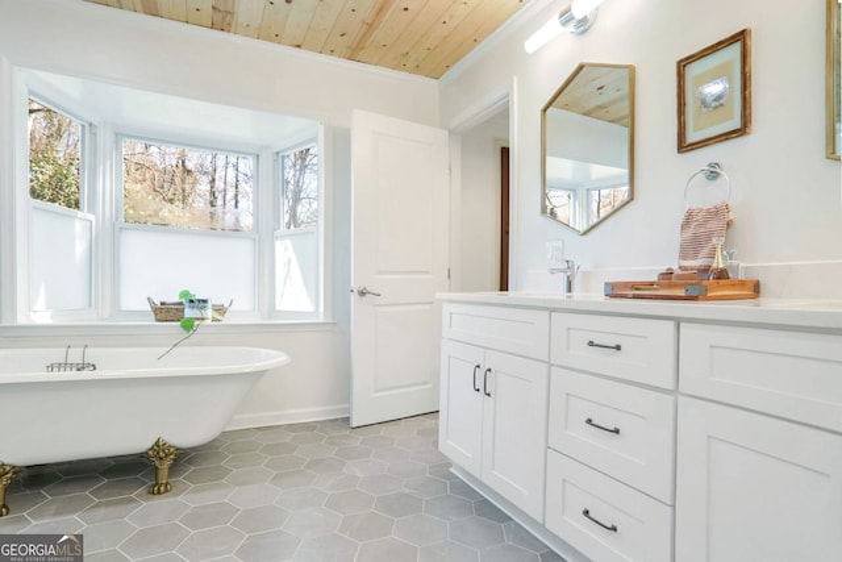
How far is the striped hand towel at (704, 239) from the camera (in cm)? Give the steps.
Opposite edges: (704, 206), (704, 267)
True span ≈ 21.2 cm
Apparent span = 267 − 206 = 61 px
Focal length ≈ 440 px
Depth = focal length × true span / apparent span = 440 × 21.2 / 61 = 152.9 cm
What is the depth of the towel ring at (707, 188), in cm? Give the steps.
Opposite edges: (683, 190), (732, 190)
True span ≈ 17.1 cm
Apparent span = 732 − 683 = 49 px
Depth = focal length × true span / apparent span = 440 × 17.1 / 49 = 153.6 cm
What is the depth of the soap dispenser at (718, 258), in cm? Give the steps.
Opposite edges: (719, 237), (719, 280)
True span ≈ 14.0 cm
Apparent span = 280 − 237 = 43 px
Depth = focal length × true span / apparent span = 440 × 14.0 / 43 = 143.3 cm
